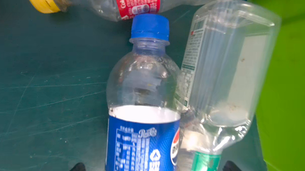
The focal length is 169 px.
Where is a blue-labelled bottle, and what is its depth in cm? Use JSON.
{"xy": [142, 115], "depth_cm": 11.3}
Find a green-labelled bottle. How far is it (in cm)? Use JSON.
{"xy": [221, 74], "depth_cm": 12.4}
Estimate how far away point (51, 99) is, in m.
0.150
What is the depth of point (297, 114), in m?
0.147
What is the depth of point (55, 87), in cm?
15.0
